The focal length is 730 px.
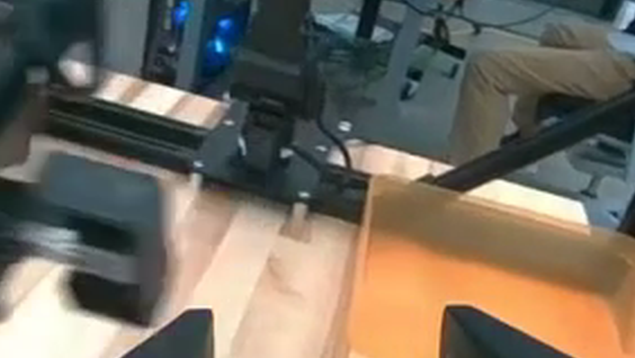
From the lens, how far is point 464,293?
66.3cm

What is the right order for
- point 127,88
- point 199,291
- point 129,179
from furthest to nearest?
point 127,88 > point 199,291 > point 129,179

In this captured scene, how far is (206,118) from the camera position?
2.864 ft

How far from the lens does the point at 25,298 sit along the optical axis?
537mm

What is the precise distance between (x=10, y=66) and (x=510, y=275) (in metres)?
0.568

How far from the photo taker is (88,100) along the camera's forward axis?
81.8 centimetres

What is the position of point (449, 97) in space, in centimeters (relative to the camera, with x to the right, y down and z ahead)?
(60.4, -37.4, 345.1)

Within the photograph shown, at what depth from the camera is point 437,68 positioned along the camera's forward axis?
3.706 meters

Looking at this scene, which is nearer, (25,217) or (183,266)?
(25,217)

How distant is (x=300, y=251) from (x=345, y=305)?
0.265 feet

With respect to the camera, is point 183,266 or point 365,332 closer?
point 365,332

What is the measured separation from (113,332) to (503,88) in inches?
76.68

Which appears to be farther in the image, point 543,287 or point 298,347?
point 543,287

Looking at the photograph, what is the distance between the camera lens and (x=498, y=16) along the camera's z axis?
2245 mm

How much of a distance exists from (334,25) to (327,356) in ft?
10.083

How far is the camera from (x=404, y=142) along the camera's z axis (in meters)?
2.890

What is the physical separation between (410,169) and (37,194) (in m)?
0.707

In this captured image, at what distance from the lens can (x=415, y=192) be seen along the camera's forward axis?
69.0 centimetres

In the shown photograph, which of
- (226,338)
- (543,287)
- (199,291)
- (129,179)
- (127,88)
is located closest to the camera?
(129,179)

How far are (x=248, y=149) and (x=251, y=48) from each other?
11.3 centimetres

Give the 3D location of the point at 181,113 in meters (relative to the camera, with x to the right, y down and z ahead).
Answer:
(-0.163, -0.077, 0.864)

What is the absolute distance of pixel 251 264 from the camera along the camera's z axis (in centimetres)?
64.2

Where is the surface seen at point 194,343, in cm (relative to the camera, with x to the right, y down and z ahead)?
(-1.5, 2.0, 8.9)
